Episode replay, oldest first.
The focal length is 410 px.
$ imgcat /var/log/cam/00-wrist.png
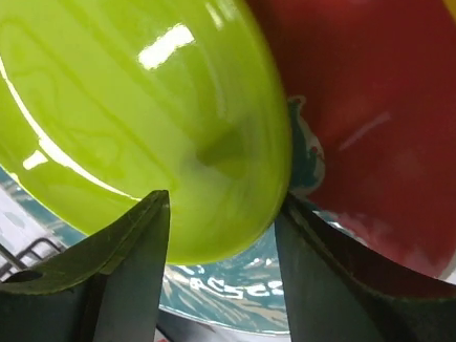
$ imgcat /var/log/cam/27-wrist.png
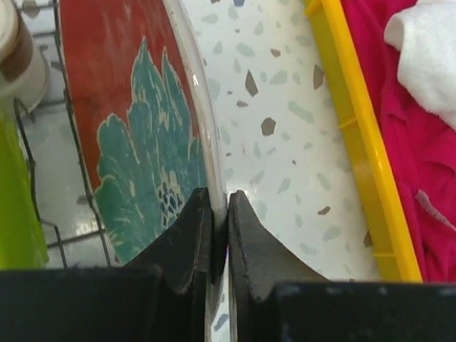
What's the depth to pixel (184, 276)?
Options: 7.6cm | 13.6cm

7.6cm

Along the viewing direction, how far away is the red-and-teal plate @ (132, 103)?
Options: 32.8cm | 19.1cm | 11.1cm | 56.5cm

19.1cm

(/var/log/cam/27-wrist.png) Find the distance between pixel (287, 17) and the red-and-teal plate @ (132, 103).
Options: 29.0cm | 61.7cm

29.0cm

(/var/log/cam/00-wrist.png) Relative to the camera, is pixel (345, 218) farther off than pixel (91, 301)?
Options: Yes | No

Yes

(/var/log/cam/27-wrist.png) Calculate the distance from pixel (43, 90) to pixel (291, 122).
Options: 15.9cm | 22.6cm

22.6cm

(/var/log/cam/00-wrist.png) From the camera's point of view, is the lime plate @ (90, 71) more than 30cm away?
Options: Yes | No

No

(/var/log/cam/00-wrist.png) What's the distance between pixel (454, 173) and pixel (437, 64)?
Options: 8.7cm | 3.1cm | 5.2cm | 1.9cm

3.1cm

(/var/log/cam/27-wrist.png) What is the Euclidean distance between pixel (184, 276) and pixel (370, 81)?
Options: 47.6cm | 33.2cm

33.2cm

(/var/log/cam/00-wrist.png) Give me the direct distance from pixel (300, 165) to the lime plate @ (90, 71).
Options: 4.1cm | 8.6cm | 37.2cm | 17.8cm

8.6cm

